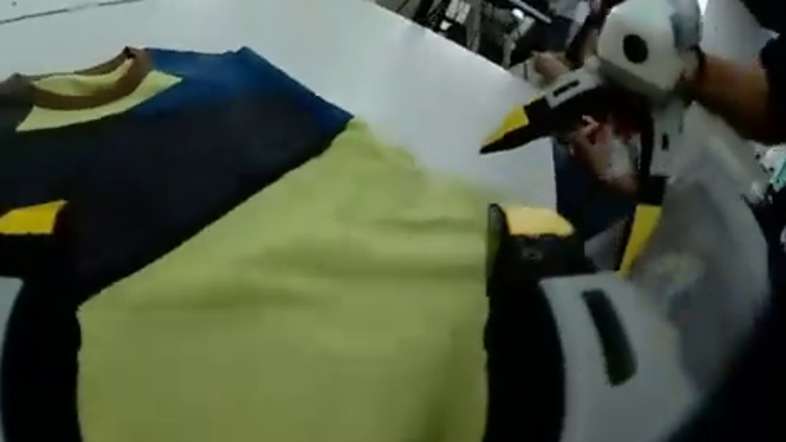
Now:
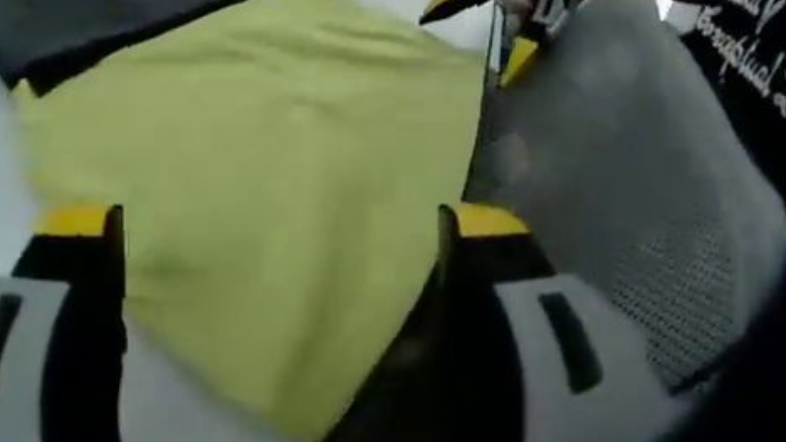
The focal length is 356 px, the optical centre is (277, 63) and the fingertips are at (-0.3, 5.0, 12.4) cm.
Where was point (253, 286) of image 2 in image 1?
out of view
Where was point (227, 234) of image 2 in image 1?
out of view
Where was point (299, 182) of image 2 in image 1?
out of view
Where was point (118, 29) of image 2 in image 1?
[96, 252]
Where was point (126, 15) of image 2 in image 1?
[111, 221]
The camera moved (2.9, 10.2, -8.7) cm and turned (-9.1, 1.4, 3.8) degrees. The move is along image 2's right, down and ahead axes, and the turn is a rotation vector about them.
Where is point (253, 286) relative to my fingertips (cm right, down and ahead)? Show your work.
Match in image 1: out of view, so can't triangulate
Estimated depth ≈ 12.8 cm
Right of the camera ≈ -1.0 cm
Down from the camera ≈ 9.4 cm
From the fingertips = (right, down, depth) - fingertips = (-1.0, 9.4, 12.8) - (-0.3, 5.0, 12.4) = (-0.7, 4.4, 0.4) cm
If I closed now, would that point be between the fingertips? no
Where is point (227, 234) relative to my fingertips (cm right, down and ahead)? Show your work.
Match in image 1: out of view, so can't triangulate
Estimated depth ≈ 14.7 cm
Right of the camera ≈ -2.3 cm
Down from the camera ≈ 7.8 cm
From the fingertips = (right, down, depth) - fingertips = (-2.3, 7.8, 14.7) - (-0.3, 5.0, 12.4) = (-2.0, 2.8, 2.3) cm
If I closed now, would that point be between the fingertips? no
